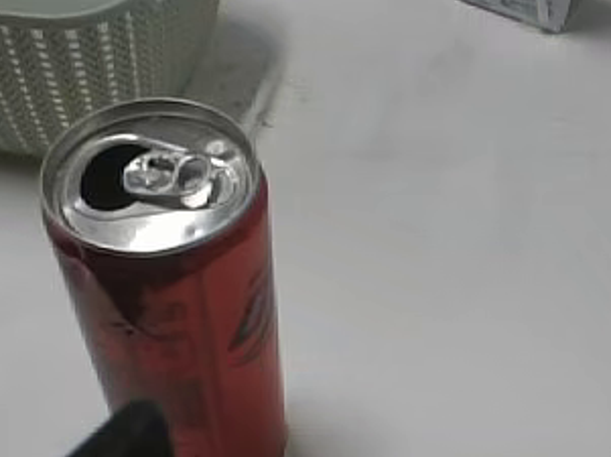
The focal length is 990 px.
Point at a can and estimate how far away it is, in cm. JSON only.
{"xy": [153, 185], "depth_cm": 24.4}
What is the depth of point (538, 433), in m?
0.36
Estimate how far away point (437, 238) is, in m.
0.42
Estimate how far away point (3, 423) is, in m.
0.36
